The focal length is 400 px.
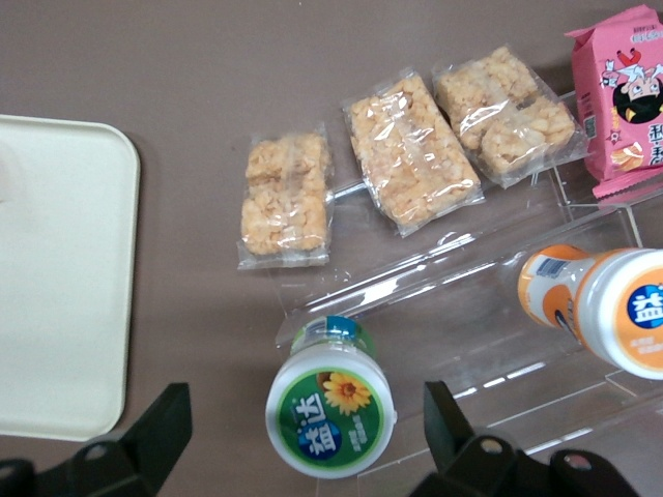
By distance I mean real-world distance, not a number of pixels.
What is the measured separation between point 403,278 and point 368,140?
0.115m

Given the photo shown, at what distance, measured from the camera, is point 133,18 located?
0.328 meters

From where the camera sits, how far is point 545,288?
21.6cm

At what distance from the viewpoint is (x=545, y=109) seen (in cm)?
27.5

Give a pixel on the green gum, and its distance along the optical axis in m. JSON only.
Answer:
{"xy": [332, 409], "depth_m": 0.165}

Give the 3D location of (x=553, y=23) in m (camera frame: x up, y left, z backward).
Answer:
(0.184, -0.177, -0.322)

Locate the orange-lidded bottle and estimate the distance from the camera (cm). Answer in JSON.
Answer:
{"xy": [601, 307], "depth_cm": 16.5}

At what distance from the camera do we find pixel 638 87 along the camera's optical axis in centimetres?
25.8

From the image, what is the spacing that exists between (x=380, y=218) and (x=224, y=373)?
0.608ft

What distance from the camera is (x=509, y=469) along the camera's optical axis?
0.087m

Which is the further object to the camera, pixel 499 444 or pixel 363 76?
pixel 363 76

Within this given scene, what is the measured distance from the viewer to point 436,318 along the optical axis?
13.07 inches

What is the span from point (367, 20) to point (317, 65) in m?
0.055

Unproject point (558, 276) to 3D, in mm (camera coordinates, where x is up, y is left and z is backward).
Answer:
(-14, -115, -205)

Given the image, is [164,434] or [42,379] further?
[42,379]

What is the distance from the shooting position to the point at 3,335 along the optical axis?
337 millimetres

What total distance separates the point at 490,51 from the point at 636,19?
95 mm

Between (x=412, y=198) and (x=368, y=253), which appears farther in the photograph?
(x=368, y=253)

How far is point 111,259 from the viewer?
1.096 ft
